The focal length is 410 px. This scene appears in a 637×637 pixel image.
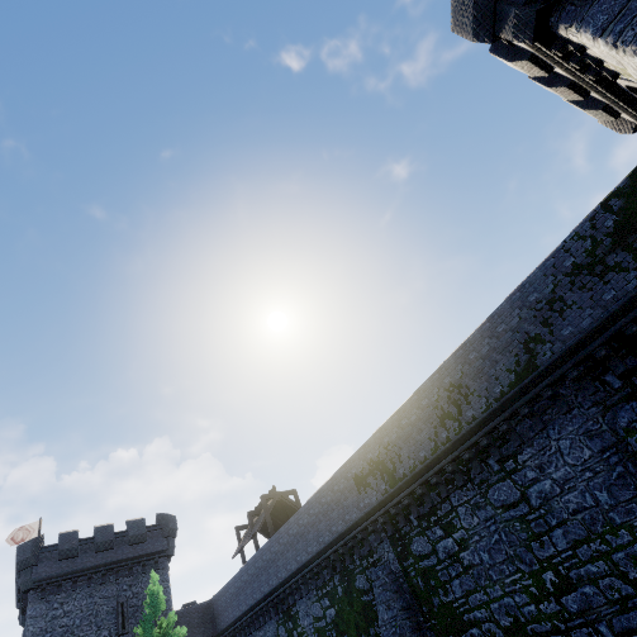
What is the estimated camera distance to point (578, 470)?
42.7 feet

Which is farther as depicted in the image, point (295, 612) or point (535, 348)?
point (295, 612)

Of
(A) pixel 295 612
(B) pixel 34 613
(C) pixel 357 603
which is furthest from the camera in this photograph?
(B) pixel 34 613

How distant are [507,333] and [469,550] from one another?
27.2ft

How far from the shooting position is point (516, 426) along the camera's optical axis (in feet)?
48.0

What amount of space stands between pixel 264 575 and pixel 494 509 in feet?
63.2

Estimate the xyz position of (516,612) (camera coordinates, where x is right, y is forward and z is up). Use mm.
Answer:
(6523, 14376, -9766)

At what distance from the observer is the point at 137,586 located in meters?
31.9

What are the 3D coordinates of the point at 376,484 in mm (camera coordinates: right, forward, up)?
(2629, 19356, -7664)

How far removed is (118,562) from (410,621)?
83.6ft

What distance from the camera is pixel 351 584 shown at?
2124 cm

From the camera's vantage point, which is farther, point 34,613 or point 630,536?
point 34,613

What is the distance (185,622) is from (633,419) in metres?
37.3

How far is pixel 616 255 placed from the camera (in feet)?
39.2

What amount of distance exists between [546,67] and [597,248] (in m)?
6.60

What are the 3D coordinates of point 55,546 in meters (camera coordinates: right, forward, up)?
(-20.54, 30.75, -17.65)

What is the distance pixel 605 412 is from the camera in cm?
1247

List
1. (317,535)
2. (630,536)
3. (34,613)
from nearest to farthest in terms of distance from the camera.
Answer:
(630,536) < (317,535) < (34,613)

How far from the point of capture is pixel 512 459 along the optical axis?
14680 millimetres

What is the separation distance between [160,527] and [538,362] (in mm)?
34283

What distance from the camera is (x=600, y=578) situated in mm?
12437

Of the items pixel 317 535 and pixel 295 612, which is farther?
pixel 295 612

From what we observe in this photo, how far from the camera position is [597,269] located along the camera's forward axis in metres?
12.3
